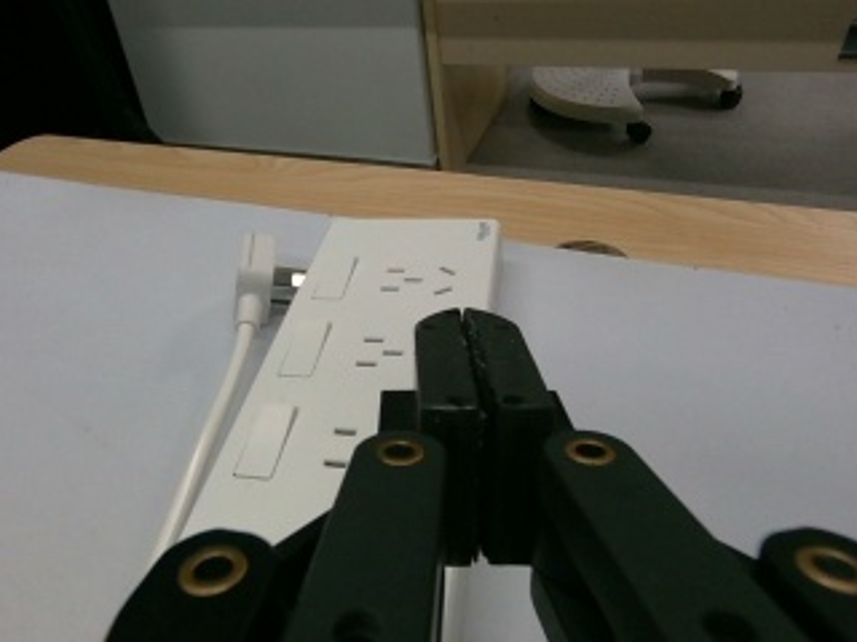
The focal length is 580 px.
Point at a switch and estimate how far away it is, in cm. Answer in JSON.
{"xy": [269, 434], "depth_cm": 20.0}
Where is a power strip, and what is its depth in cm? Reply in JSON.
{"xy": [397, 271], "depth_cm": 25.9}
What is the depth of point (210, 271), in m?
0.32
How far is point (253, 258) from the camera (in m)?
0.27
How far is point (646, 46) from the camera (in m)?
1.19
